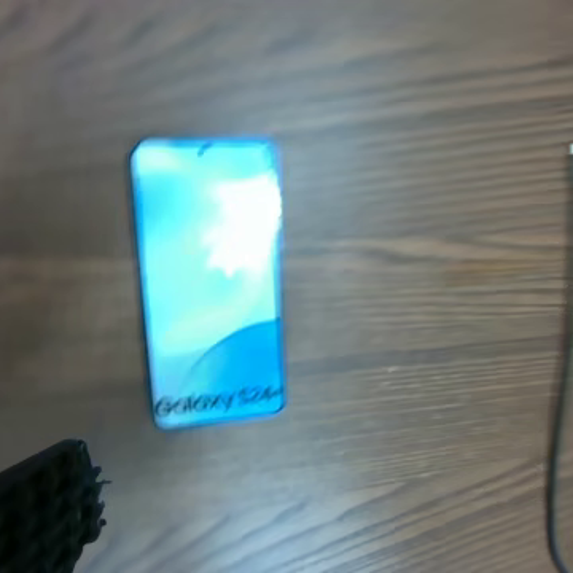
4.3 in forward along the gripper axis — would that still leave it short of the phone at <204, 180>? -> Yes.
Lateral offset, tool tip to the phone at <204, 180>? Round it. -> From here, 8 cm left.
